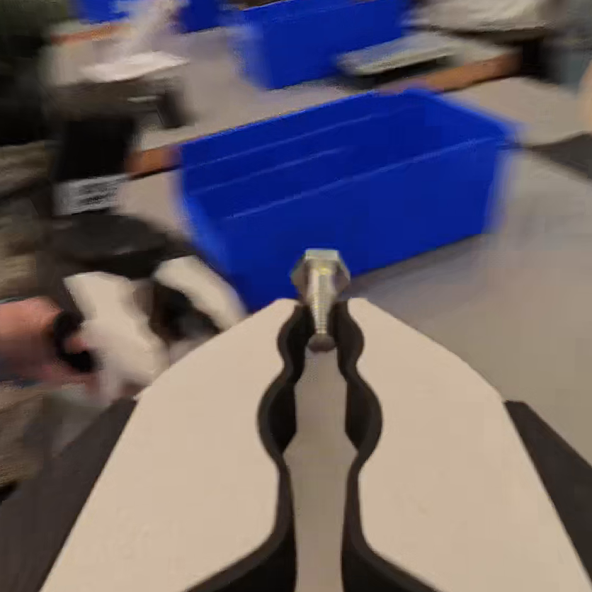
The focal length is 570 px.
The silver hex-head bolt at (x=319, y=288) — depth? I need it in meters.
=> Around 0.138 meters.
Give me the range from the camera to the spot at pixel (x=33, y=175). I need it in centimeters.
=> Around 301.9 centimeters.
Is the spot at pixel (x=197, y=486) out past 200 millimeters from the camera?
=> No.
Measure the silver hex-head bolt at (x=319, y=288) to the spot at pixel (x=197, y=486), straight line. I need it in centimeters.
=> Around 6.9 centimeters.
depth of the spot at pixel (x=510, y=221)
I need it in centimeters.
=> Around 59.0 centimeters.
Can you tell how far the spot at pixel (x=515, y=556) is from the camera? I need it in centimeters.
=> Around 6.6 centimeters.
